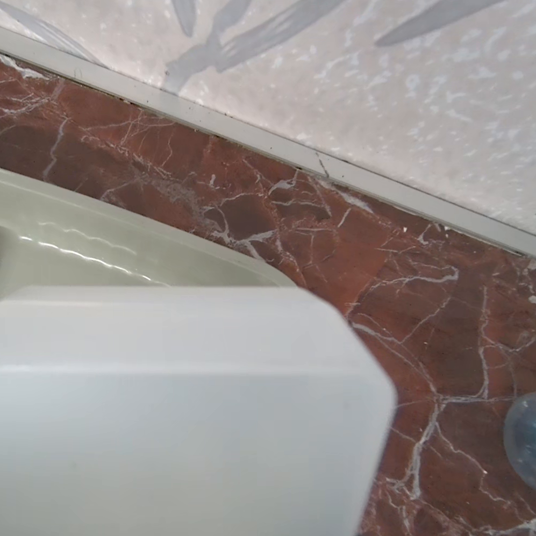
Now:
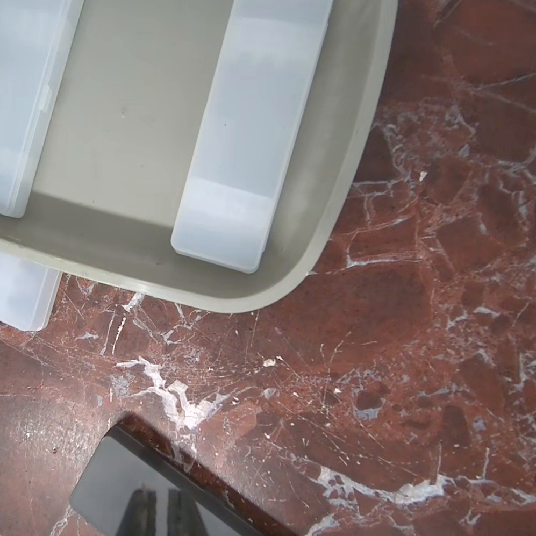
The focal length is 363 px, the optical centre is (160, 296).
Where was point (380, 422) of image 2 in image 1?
out of view
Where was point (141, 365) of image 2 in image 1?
out of view
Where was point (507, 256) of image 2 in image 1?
out of view
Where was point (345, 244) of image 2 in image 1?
out of view
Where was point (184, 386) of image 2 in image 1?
out of view
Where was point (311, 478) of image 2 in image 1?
out of view
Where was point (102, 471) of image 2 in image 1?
out of view
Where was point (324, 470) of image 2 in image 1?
out of view
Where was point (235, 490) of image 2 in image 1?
out of view
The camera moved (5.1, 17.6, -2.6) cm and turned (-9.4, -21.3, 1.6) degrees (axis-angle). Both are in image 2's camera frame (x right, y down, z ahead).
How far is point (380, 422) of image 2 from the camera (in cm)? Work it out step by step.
Same point in image 1: out of view, so can't triangulate
Depth by eye ≈ 26.8 cm
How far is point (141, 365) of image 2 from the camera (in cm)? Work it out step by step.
Same point in image 1: out of view, so can't triangulate
Depth by eye ≈ 30.9 cm
